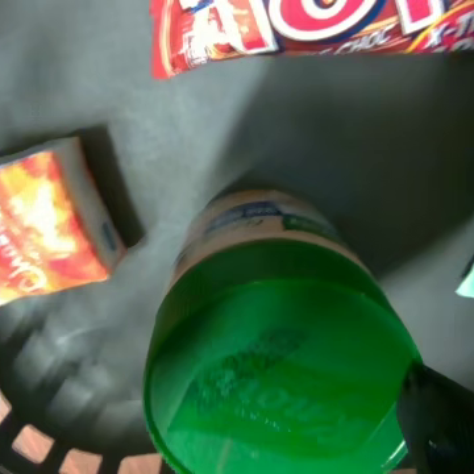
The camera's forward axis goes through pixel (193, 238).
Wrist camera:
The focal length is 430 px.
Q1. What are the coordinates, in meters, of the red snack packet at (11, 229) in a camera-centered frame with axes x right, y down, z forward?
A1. (-0.066, -0.003, 0.154)

